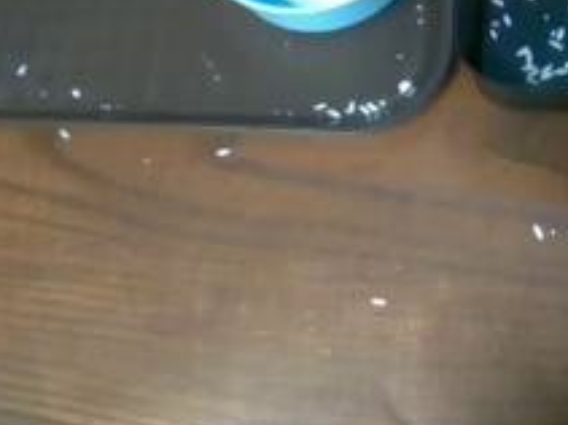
What's the camera's distance to the surface at x=273, y=130 (centimetres)? Tell me briefly.
=> It's roughly 42.0 centimetres from the lens.
Could you estimate how far the surface at x=440, y=361 is from the camera (centimetres)? Tell me briefly.
=> 37.5 centimetres or so.
Depth reading at the surface at x=531, y=213 (centimetres)? Tell me briefly.
=> Its depth is about 38.2 centimetres.
How far is the surface at x=415, y=57 from me, looking through this camera (centimetres)? Tell me briefly.
=> Estimated at 41.2 centimetres.
